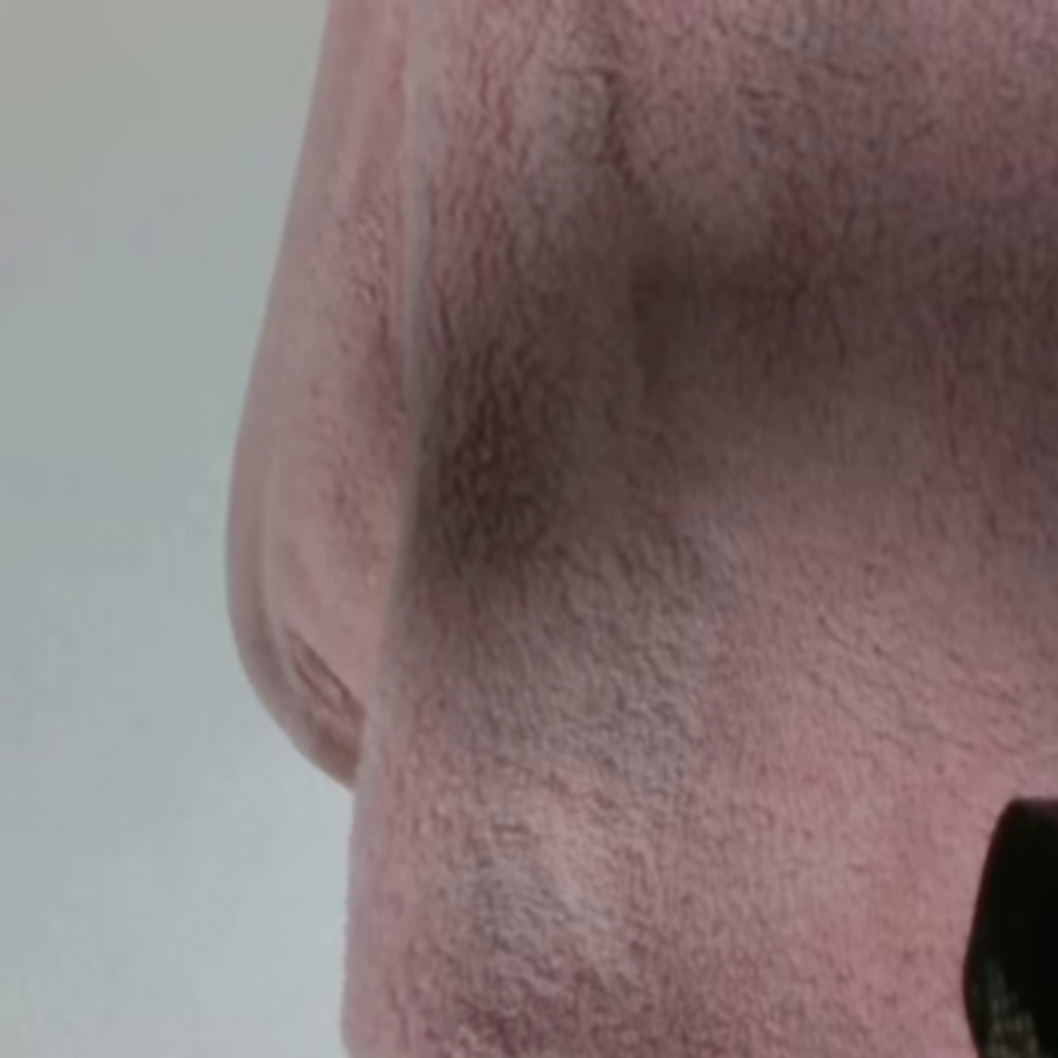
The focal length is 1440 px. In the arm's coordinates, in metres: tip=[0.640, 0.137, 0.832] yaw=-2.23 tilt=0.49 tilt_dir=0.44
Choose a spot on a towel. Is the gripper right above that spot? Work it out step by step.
Towel: at (647, 540)
Where the gripper would land: (543, 752)
Gap right in the picture ≈ 0.010 m
Gap up in the picture ≈ 0.025 m
Picture right, in the arm's axes = (cos(yaw), sin(yaw)) = (cos(-2.23), sin(-2.23)) = (-0.612, -0.790)
Picture up, in the arm's axes = (-sin(yaw), cos(yaw)) = (0.790, -0.612)
Move = gap right × picture right + gap up × picture up = 0.010 × (-0.612, -0.790) + 0.025 × (0.790, -0.612) = (0.014, -0.023) m
New position = tip + move = (0.640, 0.137) + (0.014, -0.023) = (0.654, 0.114) m
Distance to move = √(0.014² + (-0.023)²) = 0.027 m
Lined up (within 0.02 m)? 0.027 ≥ 0.02, so no
